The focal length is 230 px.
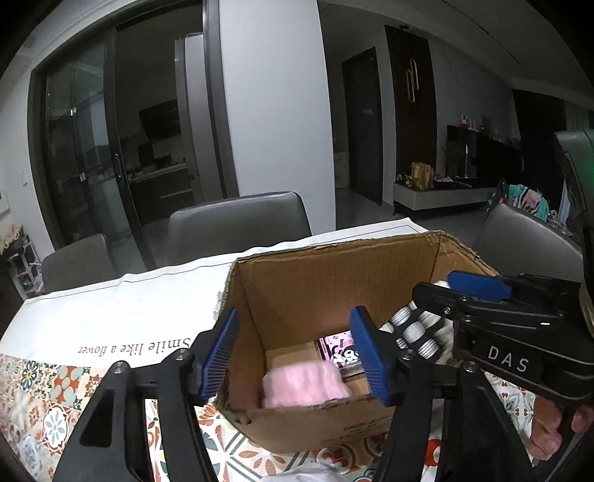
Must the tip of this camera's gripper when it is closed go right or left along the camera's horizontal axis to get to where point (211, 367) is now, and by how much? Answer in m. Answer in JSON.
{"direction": "left", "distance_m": 0.031}

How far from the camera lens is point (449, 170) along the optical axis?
213.7cm

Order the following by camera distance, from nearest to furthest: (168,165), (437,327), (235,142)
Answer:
(437,327)
(235,142)
(168,165)

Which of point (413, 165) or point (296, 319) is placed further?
point (413, 165)

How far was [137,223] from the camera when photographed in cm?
123.8

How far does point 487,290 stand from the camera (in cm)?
11.7

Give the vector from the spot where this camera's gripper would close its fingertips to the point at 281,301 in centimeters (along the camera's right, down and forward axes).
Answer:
(-1.3, 1.7, 10.5)

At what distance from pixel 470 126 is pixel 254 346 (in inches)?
139.03

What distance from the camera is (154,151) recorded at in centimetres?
268.8

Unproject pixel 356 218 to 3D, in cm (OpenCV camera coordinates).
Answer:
(69.3, -38.2, 247.6)

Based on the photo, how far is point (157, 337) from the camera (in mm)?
308

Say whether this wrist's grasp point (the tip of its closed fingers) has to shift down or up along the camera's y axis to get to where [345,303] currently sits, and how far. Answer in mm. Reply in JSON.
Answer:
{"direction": "down", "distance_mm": 22}

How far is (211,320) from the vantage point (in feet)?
1.123

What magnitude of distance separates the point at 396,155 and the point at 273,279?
8.131ft

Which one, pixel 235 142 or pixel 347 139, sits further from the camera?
pixel 347 139

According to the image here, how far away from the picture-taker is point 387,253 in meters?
0.222

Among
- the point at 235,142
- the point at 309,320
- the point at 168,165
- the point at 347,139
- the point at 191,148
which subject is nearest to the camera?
the point at 309,320

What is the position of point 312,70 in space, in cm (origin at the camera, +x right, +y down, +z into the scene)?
(10.5, -103.0, 98.9)

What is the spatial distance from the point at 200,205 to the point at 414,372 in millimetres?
584

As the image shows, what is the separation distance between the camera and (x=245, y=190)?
125.8 cm

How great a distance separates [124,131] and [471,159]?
4911 mm

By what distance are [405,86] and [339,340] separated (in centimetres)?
265.1

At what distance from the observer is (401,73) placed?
166.3cm

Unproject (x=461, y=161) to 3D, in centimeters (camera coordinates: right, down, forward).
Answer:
(210.9, -114.6, 213.8)

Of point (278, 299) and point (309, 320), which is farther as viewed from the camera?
point (309, 320)

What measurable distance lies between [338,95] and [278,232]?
3348 millimetres

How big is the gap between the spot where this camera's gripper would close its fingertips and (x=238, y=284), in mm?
87
